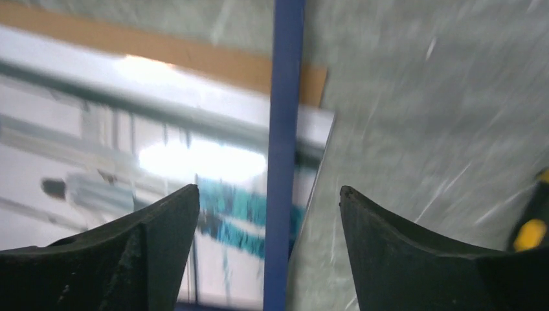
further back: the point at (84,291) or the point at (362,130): the point at (362,130)
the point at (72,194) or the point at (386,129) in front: the point at (386,129)
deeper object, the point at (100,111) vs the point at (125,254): the point at (100,111)
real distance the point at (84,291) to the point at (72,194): 285 mm
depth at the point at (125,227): 87 mm
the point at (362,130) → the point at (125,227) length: 194 mm
